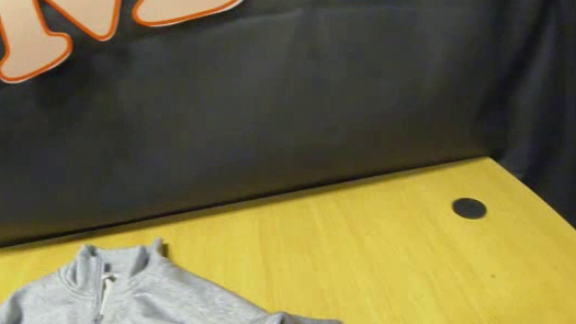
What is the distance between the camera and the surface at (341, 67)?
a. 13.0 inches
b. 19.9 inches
b
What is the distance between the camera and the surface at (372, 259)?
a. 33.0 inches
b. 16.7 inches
b
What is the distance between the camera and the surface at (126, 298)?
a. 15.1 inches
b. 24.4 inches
a
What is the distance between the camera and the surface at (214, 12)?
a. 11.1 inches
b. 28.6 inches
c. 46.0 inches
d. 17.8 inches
d
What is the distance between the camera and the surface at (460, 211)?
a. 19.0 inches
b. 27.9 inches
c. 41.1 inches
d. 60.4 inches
a
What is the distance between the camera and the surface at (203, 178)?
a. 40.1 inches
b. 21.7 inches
b
